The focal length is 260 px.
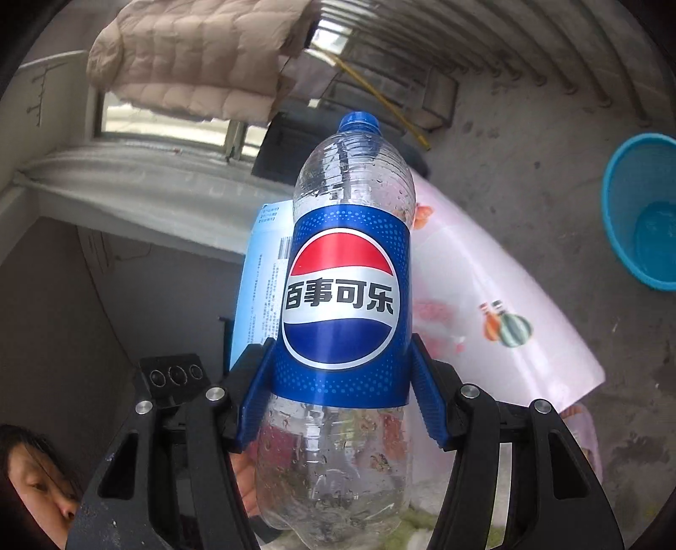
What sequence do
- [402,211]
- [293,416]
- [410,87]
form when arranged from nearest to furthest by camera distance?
[293,416] → [402,211] → [410,87]

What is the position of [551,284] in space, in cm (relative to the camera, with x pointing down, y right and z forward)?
(1.4, 53.9, 52.3)

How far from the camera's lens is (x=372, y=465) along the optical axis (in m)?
0.088

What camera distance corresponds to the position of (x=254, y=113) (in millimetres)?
746

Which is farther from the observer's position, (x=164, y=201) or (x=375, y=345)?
(x=164, y=201)

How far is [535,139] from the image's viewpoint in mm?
584

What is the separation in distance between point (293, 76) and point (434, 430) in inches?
60.80

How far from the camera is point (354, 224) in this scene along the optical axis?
0.107 meters

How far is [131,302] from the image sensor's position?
2.177m

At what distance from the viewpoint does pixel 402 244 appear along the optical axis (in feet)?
0.372

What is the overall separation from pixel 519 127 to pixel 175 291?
2835 millimetres

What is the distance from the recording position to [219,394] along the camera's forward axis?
0.072m

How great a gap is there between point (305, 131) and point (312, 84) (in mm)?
442

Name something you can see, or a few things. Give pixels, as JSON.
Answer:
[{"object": "blue bin", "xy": [642, 212]}, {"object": "medicine box", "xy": [260, 288]}]

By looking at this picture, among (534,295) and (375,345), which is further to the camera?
(534,295)

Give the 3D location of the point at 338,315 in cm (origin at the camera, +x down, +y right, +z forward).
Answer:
(1.3, -0.2, 9.5)

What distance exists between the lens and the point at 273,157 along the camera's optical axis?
3.459 ft

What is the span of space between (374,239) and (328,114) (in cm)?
117.6
